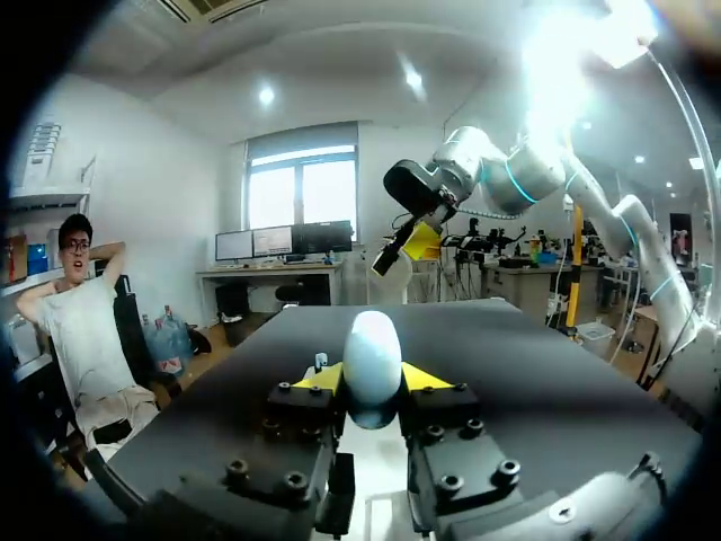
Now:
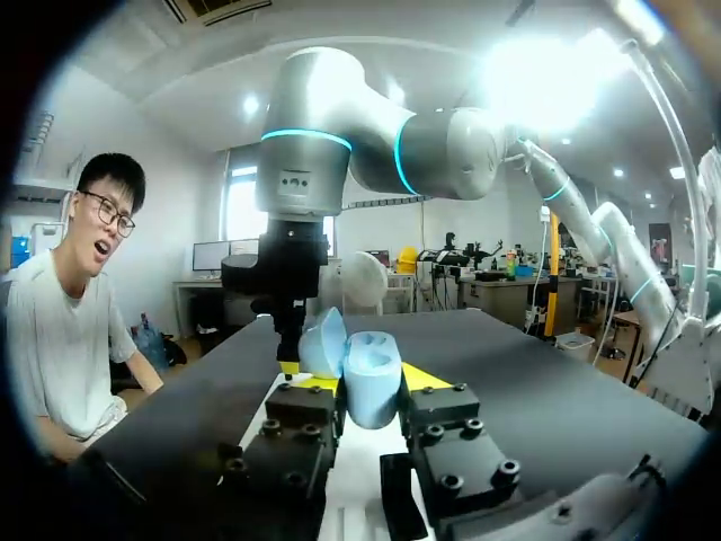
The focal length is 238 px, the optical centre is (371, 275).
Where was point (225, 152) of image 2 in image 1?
[244, 143]
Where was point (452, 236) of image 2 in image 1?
[475, 221]
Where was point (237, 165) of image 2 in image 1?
[256, 154]
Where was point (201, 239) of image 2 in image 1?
[222, 229]
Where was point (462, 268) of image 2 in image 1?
[486, 254]
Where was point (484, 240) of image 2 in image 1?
[508, 226]
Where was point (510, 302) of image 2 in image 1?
[534, 290]
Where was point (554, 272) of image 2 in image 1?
[577, 262]
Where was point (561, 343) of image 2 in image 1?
[582, 333]
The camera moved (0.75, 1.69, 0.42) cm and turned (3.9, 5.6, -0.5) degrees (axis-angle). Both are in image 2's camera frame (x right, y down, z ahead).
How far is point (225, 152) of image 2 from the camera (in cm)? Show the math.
In image 1: (244, 143)
Lens distortion: too large to triangulate
Depth by eye ~ 251.3 cm
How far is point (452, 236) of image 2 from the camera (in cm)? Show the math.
In image 1: (475, 221)
Lens distortion: too large to triangulate
Depth by eye ~ 198.7 cm
